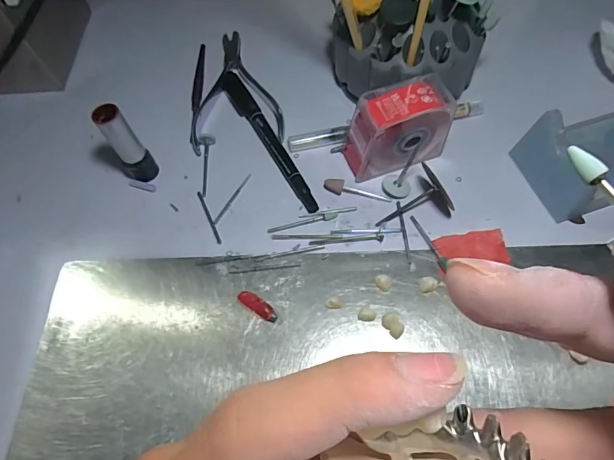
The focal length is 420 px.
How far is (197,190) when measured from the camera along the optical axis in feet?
0.96

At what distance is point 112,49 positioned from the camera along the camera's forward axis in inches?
14.62

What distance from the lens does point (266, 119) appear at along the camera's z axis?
30.6cm

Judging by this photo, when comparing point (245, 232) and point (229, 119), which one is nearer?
point (245, 232)

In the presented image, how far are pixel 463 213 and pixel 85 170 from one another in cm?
26.4

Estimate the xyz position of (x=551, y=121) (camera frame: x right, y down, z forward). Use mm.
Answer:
(147, -65, 248)

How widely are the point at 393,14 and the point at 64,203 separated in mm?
248

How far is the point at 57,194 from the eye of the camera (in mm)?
300

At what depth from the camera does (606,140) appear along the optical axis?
0.27m

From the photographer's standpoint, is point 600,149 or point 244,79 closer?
point 600,149

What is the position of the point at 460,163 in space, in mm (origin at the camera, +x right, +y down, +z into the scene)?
(106, -46, 287)

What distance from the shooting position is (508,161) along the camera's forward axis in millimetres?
286

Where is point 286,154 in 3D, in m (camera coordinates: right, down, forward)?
(-0.014, -0.053, 0.295)

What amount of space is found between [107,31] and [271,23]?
14.6 cm

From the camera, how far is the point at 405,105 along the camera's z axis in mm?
247

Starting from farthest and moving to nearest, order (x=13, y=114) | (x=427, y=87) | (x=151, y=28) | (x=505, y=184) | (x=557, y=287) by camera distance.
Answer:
(x=151, y=28)
(x=13, y=114)
(x=505, y=184)
(x=427, y=87)
(x=557, y=287)

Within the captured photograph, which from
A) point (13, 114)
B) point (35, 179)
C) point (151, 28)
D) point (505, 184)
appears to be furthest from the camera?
point (151, 28)

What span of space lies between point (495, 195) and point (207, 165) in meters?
0.20

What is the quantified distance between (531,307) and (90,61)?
15.51 inches

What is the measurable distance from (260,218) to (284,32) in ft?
0.64

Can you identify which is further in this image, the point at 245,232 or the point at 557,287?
the point at 245,232

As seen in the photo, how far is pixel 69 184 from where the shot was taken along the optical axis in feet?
0.99

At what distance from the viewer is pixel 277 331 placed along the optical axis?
24.3cm
